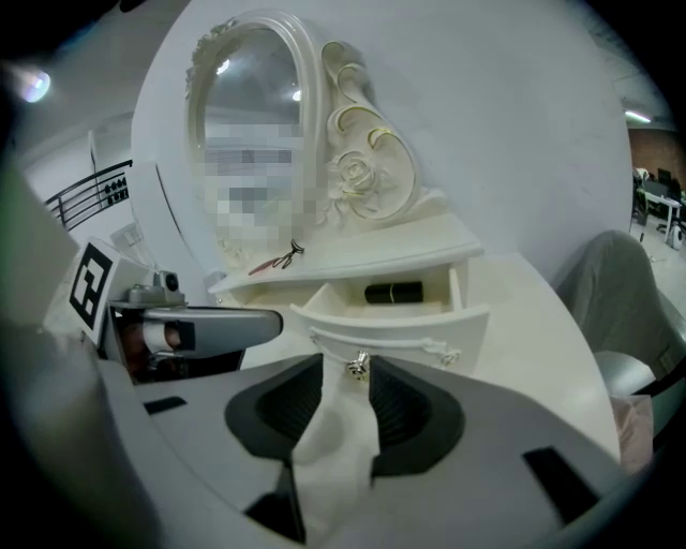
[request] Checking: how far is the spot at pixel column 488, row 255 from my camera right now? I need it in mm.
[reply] It's about 230 mm away.
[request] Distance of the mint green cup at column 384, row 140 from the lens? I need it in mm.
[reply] No mint green cup in view, so I can't say.
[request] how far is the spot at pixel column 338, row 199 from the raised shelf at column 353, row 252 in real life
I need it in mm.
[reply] About 119 mm, straight-line.
